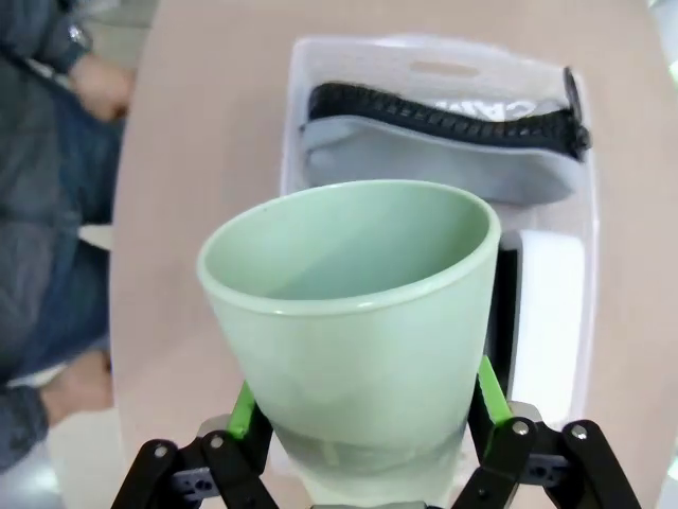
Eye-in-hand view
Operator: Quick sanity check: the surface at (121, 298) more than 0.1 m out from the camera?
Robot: yep
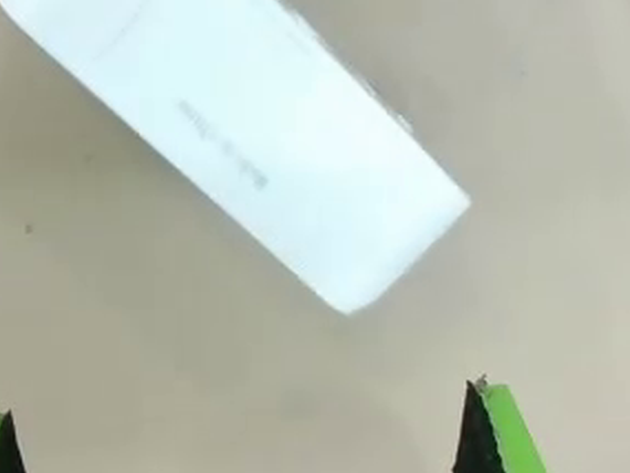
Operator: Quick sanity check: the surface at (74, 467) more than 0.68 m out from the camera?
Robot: nope
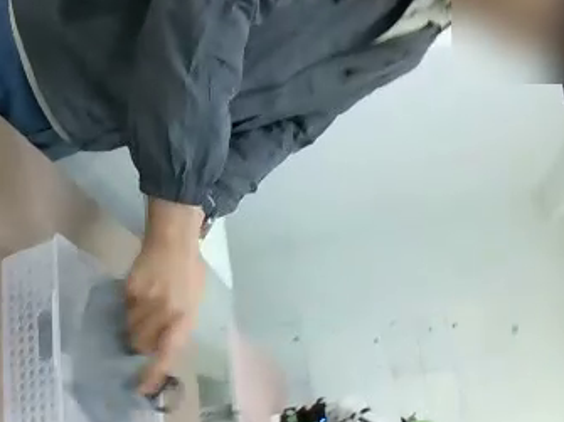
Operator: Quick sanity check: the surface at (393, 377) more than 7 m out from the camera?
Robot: nope
